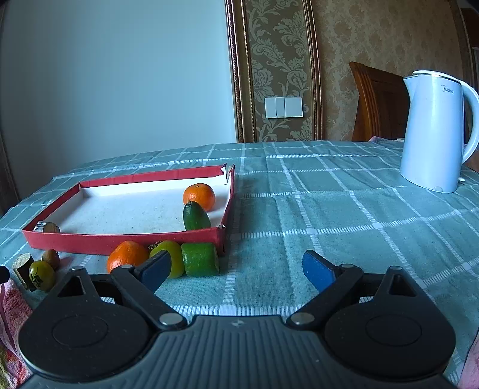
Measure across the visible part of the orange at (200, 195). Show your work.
Actual size ≈ 4.4 cm
Edges: (184, 190), (215, 201)
Size in pixels = √((215 - 184)² + (201 - 190)²) = 33 px
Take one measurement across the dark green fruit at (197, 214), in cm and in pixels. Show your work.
Actual size ≈ 2.6 cm
Edges: (183, 216), (206, 213)
Size in pixels = √((206 - 183)² + (216 - 213)²) = 23 px
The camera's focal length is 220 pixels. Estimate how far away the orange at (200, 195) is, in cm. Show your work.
Depth = focal length · actual size / size in pixels = 220 · 4.4 / 33 = 29.3 cm
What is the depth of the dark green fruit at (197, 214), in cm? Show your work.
Depth = focal length · actual size / size in pixels = 220 · 2.6 / 23 = 24.9 cm
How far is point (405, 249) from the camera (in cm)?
19.5
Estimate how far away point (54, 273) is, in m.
0.181
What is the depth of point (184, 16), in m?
0.701
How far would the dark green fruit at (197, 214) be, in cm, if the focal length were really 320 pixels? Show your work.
Depth = focal length · actual size / size in pixels = 320 · 2.6 / 23 = 36.2 cm
